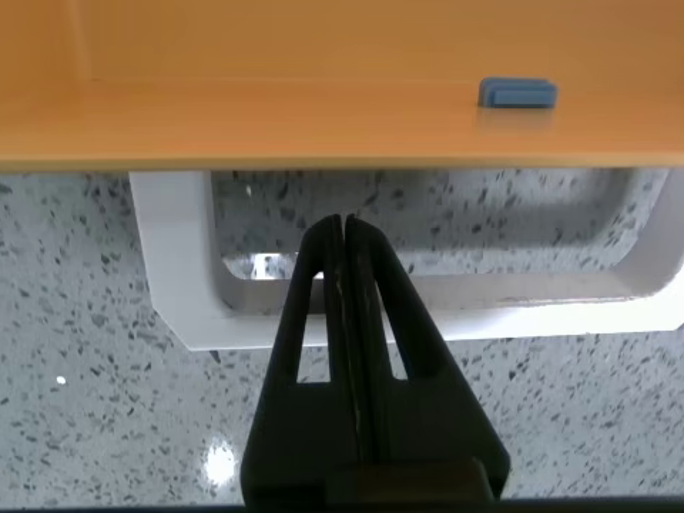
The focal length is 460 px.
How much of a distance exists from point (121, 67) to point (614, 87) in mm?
125

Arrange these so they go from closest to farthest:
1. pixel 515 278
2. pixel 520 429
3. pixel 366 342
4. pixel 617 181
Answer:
pixel 366 342 < pixel 515 278 < pixel 617 181 < pixel 520 429

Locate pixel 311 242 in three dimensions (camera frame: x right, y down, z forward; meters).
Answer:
(-0.008, -0.003, 0.115)

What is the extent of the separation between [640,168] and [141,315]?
0.539 ft

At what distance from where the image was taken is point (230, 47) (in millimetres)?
105

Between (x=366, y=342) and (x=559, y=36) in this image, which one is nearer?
(x=366, y=342)

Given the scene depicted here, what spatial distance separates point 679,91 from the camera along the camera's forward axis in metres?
0.129

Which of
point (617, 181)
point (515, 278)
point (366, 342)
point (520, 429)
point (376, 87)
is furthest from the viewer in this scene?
point (520, 429)

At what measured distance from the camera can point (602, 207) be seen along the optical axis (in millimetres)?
155

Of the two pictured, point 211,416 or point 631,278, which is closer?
point 631,278

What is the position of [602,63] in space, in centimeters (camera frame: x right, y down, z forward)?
(6.6, -4.9, 12.1)

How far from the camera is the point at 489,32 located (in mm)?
113

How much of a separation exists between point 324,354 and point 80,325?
0.081m

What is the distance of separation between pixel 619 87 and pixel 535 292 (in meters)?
0.058

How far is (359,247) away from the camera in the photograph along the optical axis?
102 mm

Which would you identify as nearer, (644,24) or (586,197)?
(644,24)

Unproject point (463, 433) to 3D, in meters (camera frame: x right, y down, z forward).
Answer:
(0.017, 0.026, 0.068)

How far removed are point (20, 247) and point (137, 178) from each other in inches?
2.13

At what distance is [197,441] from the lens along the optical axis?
16.9 centimetres

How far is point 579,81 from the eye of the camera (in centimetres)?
12.1

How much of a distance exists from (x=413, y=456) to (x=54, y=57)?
0.106 m

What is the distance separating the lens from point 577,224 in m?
0.156

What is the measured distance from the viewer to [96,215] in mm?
125
